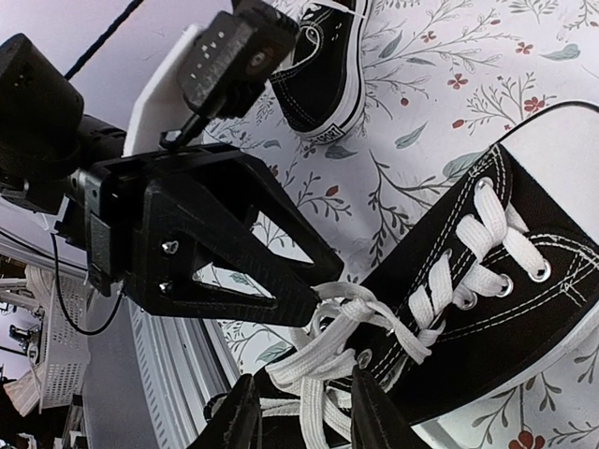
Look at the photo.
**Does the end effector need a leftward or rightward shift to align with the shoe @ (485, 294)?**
right

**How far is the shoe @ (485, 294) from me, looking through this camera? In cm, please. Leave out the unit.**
10.4

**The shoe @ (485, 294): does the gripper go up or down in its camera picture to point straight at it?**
up

